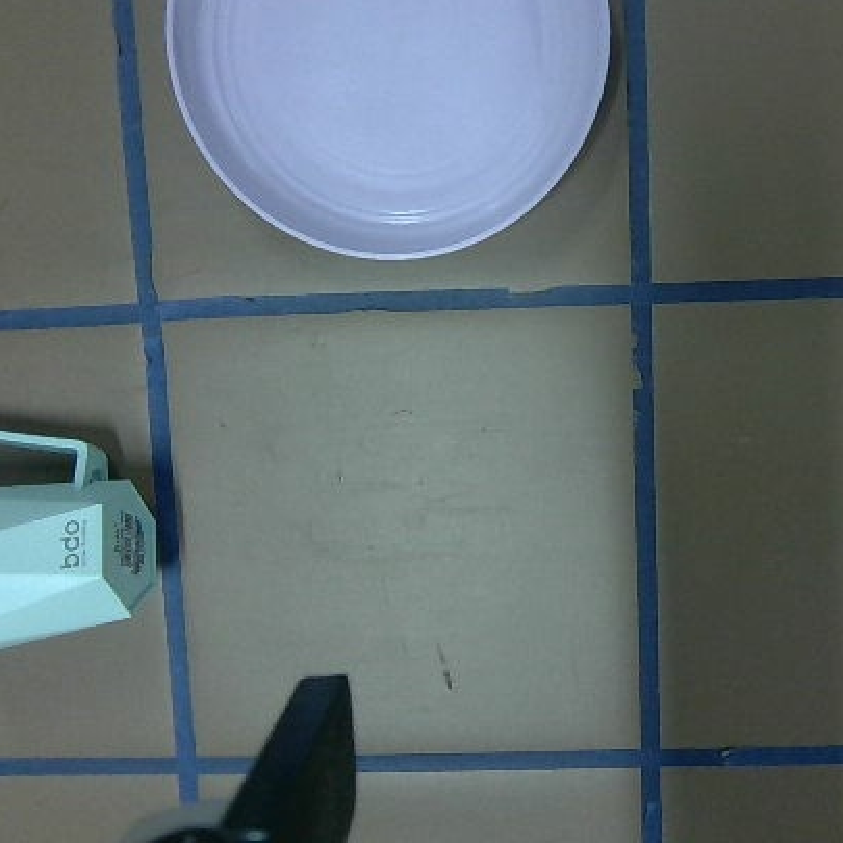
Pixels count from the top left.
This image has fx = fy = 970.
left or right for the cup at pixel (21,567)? left
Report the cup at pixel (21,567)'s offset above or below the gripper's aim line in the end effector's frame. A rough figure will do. Down: 3 inches.
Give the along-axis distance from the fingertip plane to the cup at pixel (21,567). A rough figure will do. 10 inches.
